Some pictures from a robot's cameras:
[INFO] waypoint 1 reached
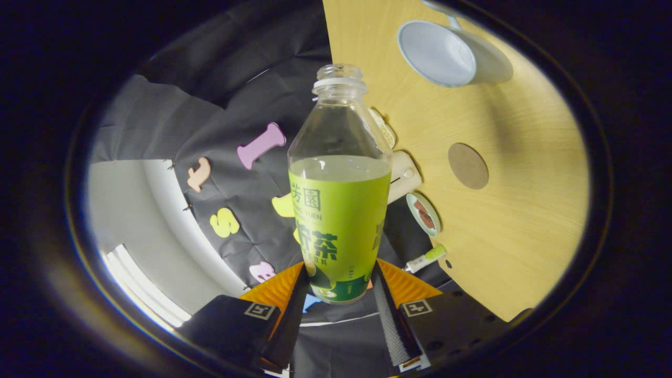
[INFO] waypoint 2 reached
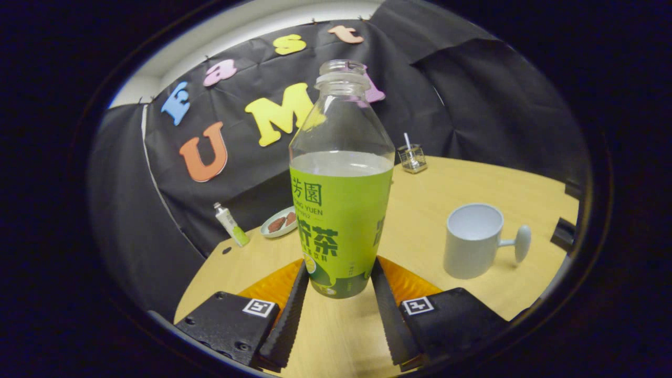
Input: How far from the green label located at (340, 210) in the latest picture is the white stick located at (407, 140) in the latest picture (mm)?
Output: 639 mm.
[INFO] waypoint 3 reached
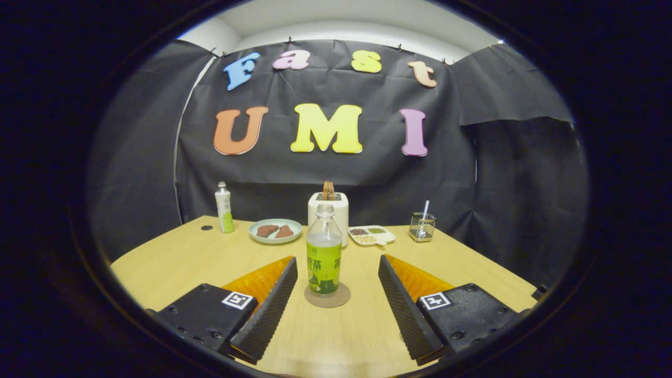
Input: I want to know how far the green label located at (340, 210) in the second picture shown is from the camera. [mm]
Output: 84 mm.
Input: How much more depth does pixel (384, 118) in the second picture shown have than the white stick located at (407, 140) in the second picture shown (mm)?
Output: 173 mm.
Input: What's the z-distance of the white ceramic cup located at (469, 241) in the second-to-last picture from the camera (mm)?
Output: 127 mm.
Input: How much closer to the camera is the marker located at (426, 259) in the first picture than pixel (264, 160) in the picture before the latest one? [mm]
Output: 186 mm.
